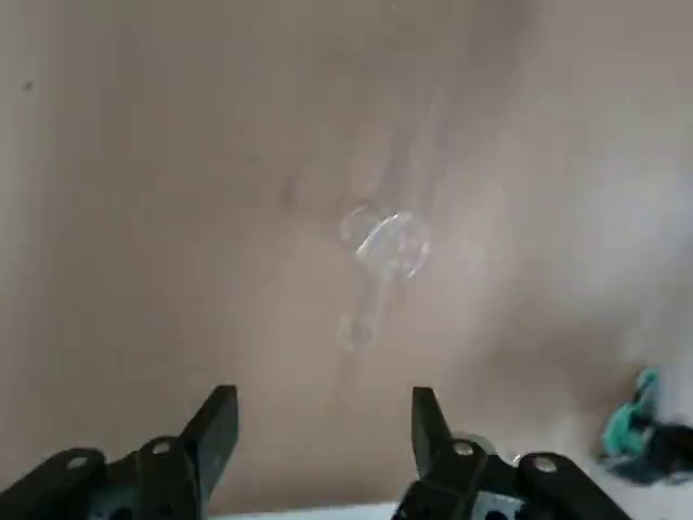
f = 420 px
How far is the point at <606, 416> from me, looking through this camera? Give it in millimetres. Roughly is fine. Answer: 569
What's the range from the camera to the point at <617, 447>? Give it in millimetres. Roughly is fine. Answer: 541
Next: the point at <221, 16> or the point at <483, 423>, which is closer to the camera? Answer: point at <221, 16>
what is distance between the point at <483, 423> and the point at <221, 16>
Give it in millimetres. Roughly is fine. Answer: 468
What's the range from the camera to the point at <445, 499>? Give it in millimetres. Roughly is fine. Answer: 77
Looking at this photo, what's the depth of the point at <51, 257>? Give it in millimetres. Roughly is fine. Answer: 277
Along the viewing direction, how far away is the point at <83, 94>? Give it in millimetres. Roughly is fine. Answer: 255
